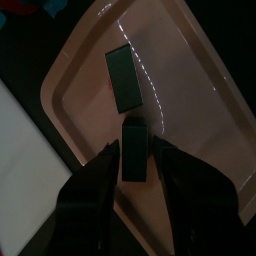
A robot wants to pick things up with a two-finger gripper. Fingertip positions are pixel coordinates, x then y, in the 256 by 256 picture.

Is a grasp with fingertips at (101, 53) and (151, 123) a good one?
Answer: No

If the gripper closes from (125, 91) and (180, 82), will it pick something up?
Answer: No

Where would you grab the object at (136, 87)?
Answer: [[103, 92], [148, 73]]

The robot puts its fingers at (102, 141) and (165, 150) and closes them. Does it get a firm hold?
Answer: Yes

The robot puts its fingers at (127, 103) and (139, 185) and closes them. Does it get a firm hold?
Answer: No

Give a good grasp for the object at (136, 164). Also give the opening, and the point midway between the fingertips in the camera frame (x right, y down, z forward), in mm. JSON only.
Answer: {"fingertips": [[111, 145], [156, 145]], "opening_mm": 43, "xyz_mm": [4, 12, 148]}

